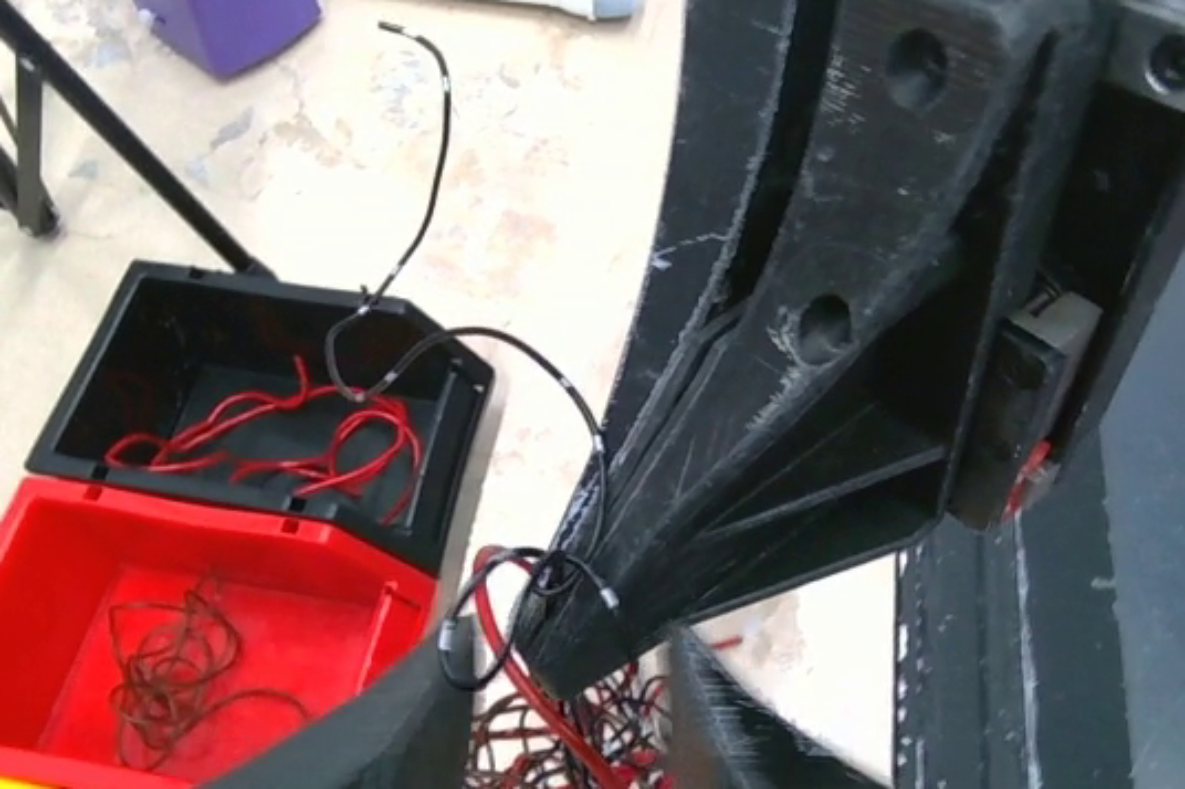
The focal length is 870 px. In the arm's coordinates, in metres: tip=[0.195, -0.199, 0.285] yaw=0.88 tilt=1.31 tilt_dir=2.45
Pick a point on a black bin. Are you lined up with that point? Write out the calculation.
Black bin: pixel (186, 339)
Where the gripper would land if lowered vertically: (567, 642)
Error right in the picture ≈ -0.219 m
Error up in the picture ≈ 0.242 m
Picture right, in the arm's axes = (cos(yaw), sin(yaw)) = (cos(0.88), sin(0.88)) = (0.637, 0.771)
Picture up, in the arm's axes = (-sin(yaw), cos(yaw)) = (-0.771, 0.637)
Move = error right × picture right + error up × picture up = -0.219 × (0.637, 0.771) + 0.242 × (-0.771, 0.637) = (-0.326, -0.015) m
New position = tip + move = (0.195, -0.199) + (-0.326, -0.015) = (-0.131, -0.214) m
Distance to move = √((-0.326)² + (-0.015)²) = 0.326 m
Lined up (within 0.02 m)? 0.326 ≥ 0.02, so no
